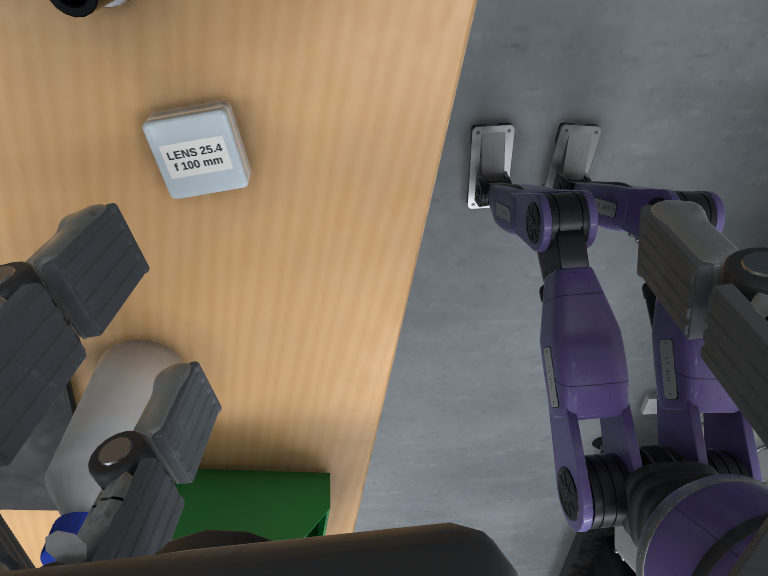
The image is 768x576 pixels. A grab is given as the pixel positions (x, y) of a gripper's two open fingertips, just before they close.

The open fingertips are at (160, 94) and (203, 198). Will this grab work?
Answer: Yes

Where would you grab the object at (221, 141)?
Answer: [[145, 156], [258, 136]]

